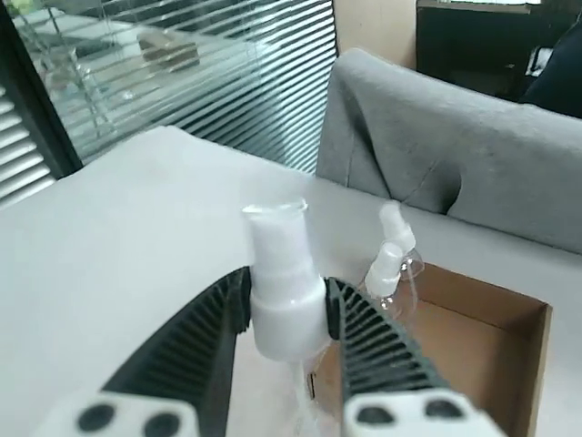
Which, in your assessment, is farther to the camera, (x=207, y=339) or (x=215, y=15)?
(x=215, y=15)

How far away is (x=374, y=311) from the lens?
0.363 ft

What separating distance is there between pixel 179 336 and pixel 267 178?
490mm

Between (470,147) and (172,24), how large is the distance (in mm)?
707

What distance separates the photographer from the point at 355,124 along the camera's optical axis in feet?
1.570

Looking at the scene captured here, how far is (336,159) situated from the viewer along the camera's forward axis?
21.08 inches

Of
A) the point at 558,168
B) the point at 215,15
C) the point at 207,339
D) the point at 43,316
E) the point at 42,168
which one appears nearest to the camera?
the point at 207,339

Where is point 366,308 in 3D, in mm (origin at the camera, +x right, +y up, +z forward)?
(19, -24, 111)

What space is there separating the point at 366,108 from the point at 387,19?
917 millimetres

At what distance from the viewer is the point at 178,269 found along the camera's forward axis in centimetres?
46.8

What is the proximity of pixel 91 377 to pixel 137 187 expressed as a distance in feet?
0.942

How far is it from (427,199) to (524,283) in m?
0.133

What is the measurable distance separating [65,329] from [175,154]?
0.313 m

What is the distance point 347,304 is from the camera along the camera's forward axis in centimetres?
11.5

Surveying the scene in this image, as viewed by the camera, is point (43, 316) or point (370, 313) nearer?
point (370, 313)

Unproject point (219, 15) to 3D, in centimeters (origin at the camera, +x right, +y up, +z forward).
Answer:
(-17.3, 44.9, 91.2)

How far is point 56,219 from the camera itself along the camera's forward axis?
54.7cm

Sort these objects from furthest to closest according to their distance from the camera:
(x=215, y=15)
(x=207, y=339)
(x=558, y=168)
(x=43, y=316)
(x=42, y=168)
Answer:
1. (x=215, y=15)
2. (x=42, y=168)
3. (x=43, y=316)
4. (x=558, y=168)
5. (x=207, y=339)

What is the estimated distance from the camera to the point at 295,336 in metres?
0.125

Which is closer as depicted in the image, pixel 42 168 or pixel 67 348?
pixel 67 348

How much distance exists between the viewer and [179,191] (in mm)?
574

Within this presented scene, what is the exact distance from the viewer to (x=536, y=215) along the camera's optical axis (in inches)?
15.58

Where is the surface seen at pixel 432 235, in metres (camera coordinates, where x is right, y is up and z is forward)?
(0.157, -0.019, 0.477)
